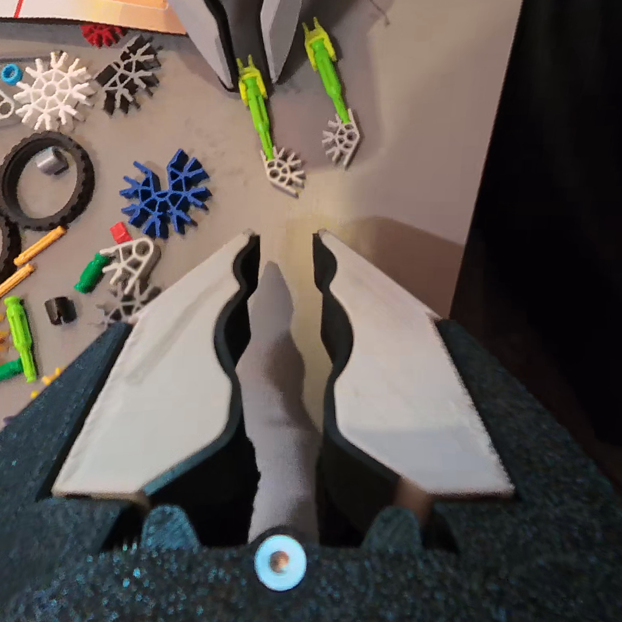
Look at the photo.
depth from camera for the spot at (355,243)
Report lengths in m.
0.165 m
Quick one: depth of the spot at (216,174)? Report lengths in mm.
176 mm
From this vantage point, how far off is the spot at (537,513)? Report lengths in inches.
2.5 in
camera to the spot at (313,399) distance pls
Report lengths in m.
0.162 m
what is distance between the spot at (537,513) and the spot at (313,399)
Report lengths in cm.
10.3 cm
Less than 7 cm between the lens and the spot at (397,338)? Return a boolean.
false
